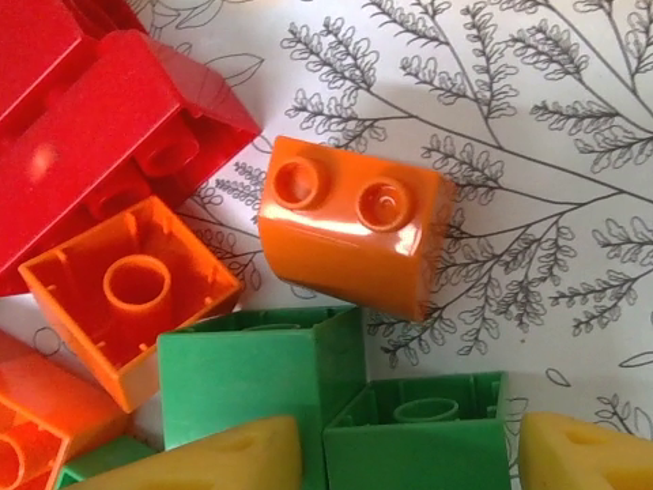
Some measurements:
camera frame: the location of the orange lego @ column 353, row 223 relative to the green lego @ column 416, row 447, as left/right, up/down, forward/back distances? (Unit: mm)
left: 11 millimetres, up: 37 millimetres, forward: 6 millimetres
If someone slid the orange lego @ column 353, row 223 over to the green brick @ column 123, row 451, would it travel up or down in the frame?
down
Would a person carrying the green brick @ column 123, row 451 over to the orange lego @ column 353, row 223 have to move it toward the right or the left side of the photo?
right
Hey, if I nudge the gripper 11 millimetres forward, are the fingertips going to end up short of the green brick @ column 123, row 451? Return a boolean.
true
